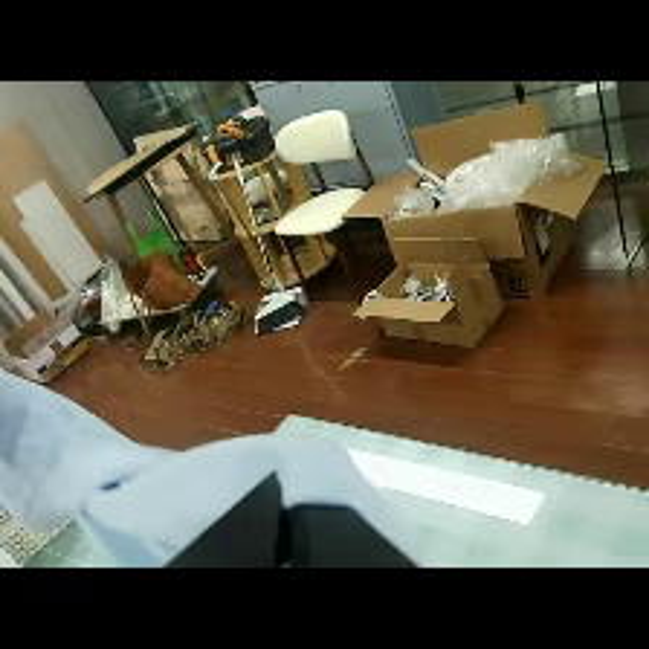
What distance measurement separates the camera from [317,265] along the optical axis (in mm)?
4028

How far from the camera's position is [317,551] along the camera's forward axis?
0.142 meters

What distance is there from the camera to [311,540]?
0.150 meters

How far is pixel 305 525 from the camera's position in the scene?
158mm

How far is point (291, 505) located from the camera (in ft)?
0.566

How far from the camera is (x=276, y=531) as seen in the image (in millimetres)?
159

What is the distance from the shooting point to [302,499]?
17.1 centimetres

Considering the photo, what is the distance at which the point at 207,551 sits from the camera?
0.445ft
